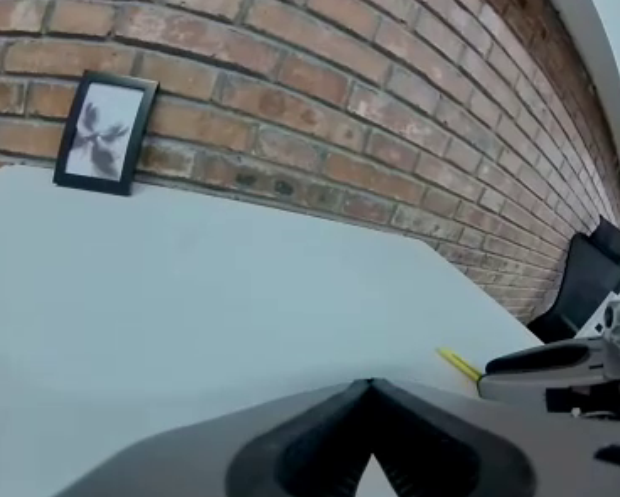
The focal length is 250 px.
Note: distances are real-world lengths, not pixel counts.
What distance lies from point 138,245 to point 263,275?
13.0 cm

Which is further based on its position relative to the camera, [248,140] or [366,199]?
[366,199]

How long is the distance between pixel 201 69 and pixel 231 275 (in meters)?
0.284

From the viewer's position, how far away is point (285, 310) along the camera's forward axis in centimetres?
23.1

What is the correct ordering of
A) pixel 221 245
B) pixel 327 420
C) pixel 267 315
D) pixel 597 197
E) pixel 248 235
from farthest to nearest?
pixel 597 197, pixel 248 235, pixel 221 245, pixel 267 315, pixel 327 420

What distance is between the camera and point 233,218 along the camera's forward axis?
1.175ft

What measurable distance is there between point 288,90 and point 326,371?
368 millimetres

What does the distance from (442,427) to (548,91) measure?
2.736ft

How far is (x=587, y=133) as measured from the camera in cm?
52.8

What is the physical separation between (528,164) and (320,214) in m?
0.614

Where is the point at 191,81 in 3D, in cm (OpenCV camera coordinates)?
(-17.2, -22.6, 31.0)

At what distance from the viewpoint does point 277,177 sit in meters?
0.410

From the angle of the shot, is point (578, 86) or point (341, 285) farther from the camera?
point (578, 86)

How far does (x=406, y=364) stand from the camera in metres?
0.206

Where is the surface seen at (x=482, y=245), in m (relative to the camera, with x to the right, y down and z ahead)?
(0.504, -0.011, 0.636)

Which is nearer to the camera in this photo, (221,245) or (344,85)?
(221,245)

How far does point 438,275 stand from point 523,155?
1.542 ft

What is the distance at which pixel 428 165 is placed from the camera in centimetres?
46.4

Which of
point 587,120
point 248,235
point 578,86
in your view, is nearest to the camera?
point 248,235

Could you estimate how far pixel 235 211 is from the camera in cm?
37.5

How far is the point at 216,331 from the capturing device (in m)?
0.189

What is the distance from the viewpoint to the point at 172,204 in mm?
334

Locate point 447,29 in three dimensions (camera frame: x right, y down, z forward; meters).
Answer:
(0.226, -0.402, 0.327)
